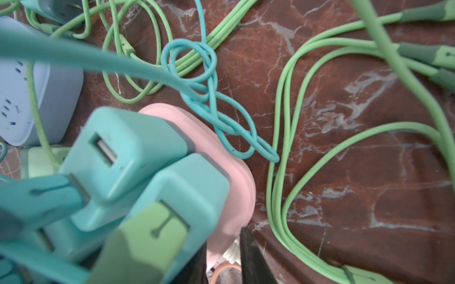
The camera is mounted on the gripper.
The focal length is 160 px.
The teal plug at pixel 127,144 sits 53 mm from the camera.
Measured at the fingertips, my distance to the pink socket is 20 mm.
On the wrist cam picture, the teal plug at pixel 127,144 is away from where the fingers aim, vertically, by 63 mm up.
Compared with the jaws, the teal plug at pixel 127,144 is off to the left.
